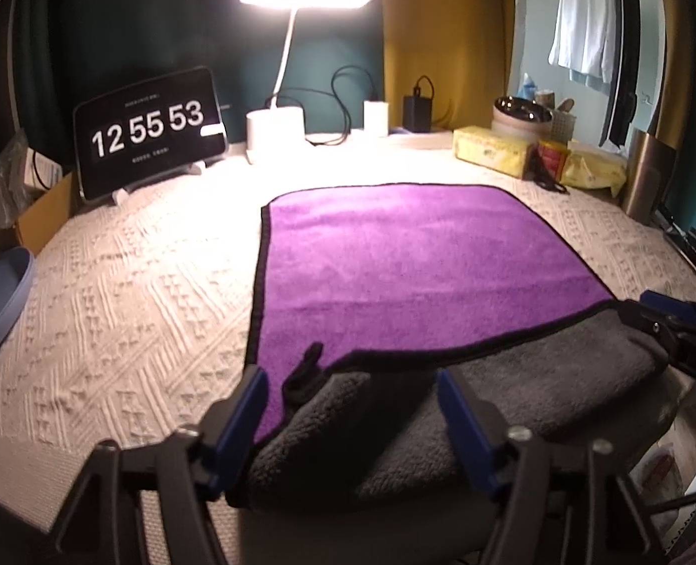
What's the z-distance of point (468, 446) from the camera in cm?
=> 7.9
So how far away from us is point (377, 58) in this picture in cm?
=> 44.2
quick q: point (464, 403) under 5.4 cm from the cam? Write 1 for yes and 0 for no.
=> 0
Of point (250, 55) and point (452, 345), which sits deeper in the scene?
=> point (250, 55)
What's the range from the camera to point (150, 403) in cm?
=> 13.7
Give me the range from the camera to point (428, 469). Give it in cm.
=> 9.9
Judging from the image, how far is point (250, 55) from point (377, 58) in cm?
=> 22.3
